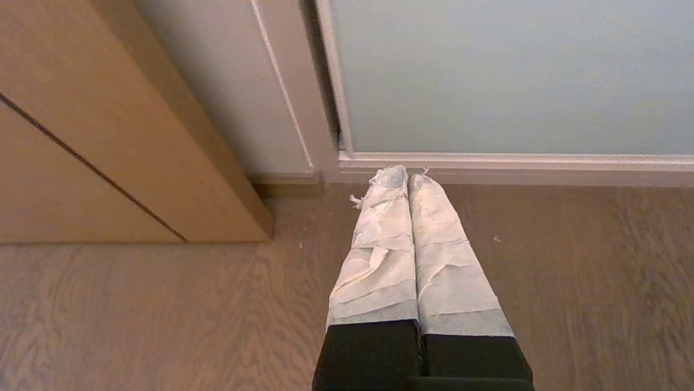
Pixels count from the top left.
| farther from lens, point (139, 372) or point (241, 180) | Point (139, 372) |
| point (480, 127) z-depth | 678 millimeters |
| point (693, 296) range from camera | 673 millimeters |
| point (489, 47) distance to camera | 518 millimeters |
